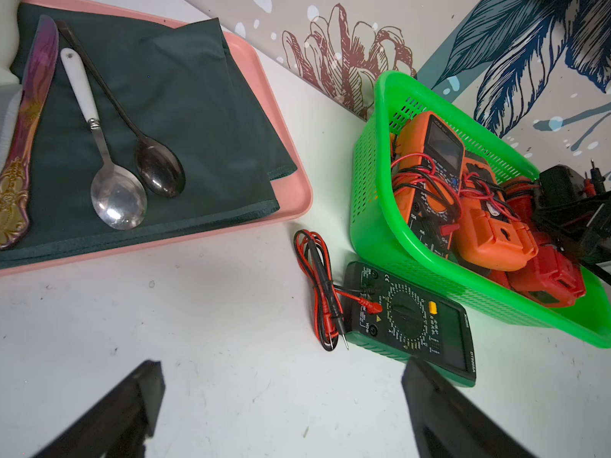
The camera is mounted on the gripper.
Up-down offset from the TCP line to the dark green cloth at x=172, y=75, per the wrist camera?
[A] up by 0.097 meters
[B] down by 0.097 meters
A
left or right to line up w/ the pink tray at x=292, y=188?
[A] left
[B] right
B
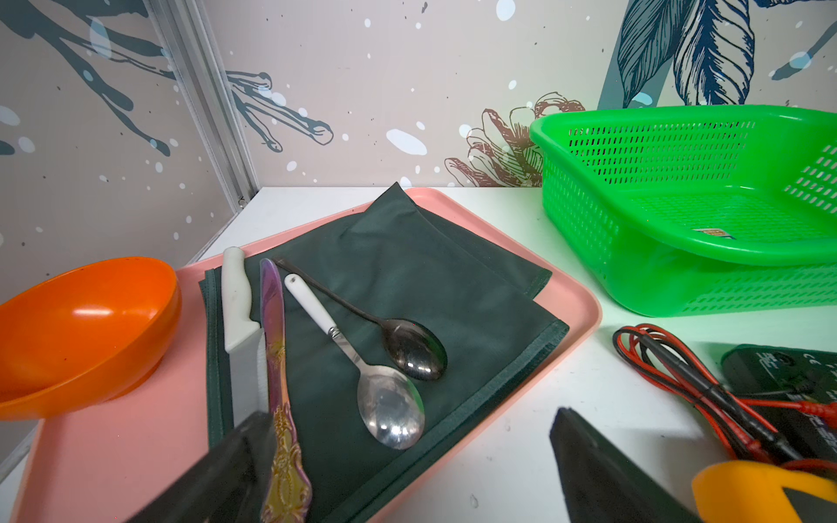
Up-down offset from the TCP line to the pink tray at x=109, y=453, per the wrist camera?
[A] down by 0.092 meters
[B] up by 0.092 meters
A
left or right to line up w/ the pink tray at x=109, y=453?
[A] left
[B] right
A
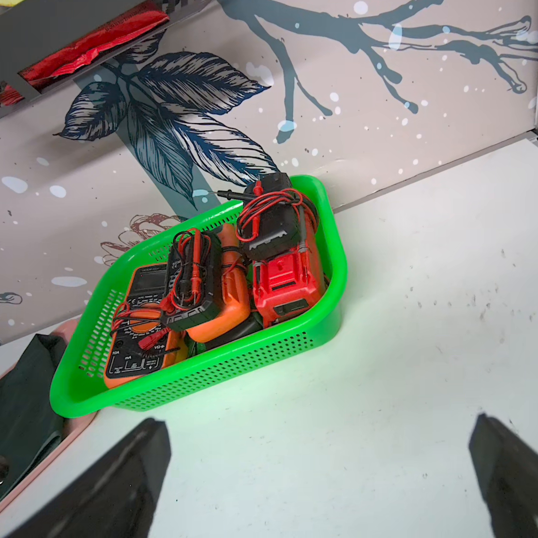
left or right to line up w/ the multimeter at x=133, y=362?
[A] left
[B] right
A
